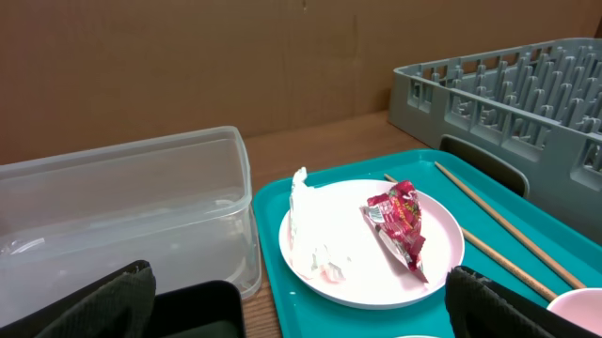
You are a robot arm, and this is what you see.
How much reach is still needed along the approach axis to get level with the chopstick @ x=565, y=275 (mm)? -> 132 mm.
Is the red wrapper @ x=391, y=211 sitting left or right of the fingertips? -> Right.
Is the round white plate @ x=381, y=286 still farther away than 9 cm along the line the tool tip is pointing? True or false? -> True.
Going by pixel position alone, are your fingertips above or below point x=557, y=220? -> Below.
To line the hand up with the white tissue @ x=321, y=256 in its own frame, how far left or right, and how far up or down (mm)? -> Right by 20 mm / down by 141 mm.
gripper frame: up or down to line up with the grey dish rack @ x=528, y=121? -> Down.
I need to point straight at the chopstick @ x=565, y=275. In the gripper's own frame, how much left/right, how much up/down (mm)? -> Right by 237 mm / down by 133 mm.
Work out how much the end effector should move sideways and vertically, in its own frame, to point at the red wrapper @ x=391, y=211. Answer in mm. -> Right by 99 mm / down by 118 mm.
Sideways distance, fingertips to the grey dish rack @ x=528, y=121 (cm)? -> Right by 26.5 cm.
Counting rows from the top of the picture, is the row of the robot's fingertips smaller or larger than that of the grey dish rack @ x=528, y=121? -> Larger.
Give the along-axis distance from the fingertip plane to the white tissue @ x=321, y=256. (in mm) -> 166 mm.
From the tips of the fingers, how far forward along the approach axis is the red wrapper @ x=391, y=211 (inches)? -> 8.4 in.
